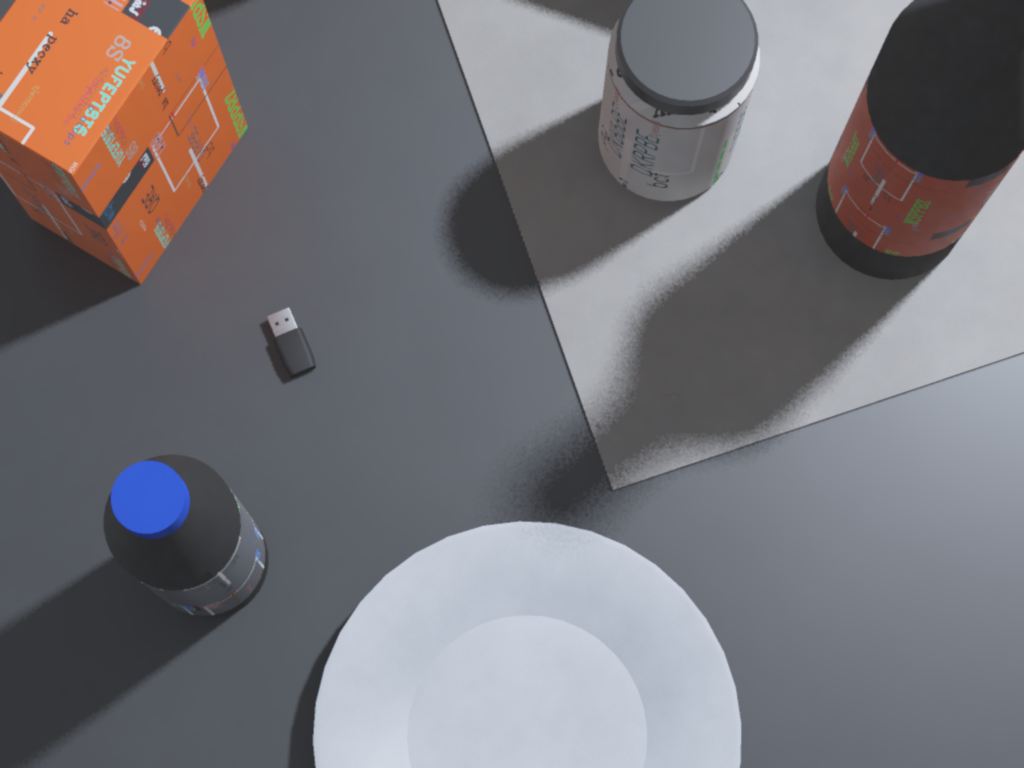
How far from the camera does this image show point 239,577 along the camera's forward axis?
0.913m

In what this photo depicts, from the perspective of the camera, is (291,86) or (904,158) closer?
(904,158)

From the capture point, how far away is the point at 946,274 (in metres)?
1.011

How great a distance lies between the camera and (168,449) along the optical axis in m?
0.991

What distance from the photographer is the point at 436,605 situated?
96.1 centimetres

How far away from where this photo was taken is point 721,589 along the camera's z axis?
0.975 meters

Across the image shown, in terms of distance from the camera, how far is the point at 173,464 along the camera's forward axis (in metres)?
0.849

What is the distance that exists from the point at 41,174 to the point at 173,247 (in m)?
0.134

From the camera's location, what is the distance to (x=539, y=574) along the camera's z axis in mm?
965

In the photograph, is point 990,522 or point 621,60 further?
point 990,522

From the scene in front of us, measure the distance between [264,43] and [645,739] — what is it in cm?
40.8

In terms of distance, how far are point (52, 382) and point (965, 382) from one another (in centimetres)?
45.8

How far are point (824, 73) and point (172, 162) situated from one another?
340 millimetres

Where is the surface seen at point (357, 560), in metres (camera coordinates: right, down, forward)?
(-0.076, 0.087, 0.978)

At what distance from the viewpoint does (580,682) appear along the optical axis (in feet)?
3.149

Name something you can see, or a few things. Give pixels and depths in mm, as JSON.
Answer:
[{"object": "jar", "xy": [676, 93], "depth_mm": 894}, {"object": "plug", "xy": [291, 344], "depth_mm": 995}]

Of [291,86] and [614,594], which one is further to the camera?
[291,86]

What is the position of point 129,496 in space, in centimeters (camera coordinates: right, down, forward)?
(-15.5, 4.6, 80.8)
